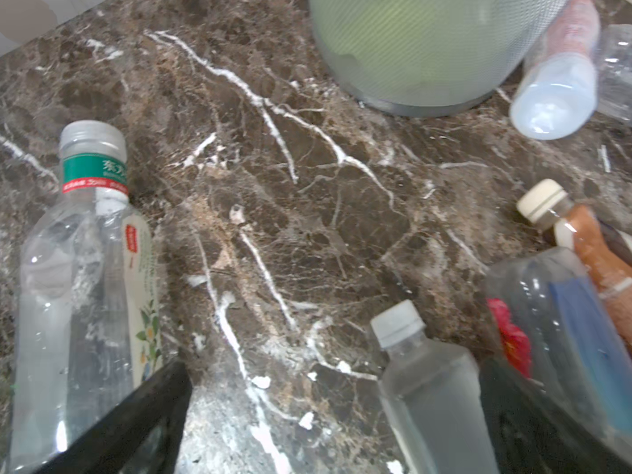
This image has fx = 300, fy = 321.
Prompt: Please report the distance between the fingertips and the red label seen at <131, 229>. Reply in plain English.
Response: From the fingertips, the distance to the red label seen at <131, 229> comes to 18.3 centimetres.

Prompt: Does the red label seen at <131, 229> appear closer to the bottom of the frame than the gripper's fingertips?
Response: No.

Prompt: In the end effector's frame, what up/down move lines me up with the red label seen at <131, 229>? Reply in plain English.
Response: The up/down move of the end effector in its own frame that lines it up with the red label seen at <131, 229> is 2.1 centimetres down.

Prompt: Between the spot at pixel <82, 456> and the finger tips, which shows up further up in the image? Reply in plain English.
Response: The finger tips are further up in the image.

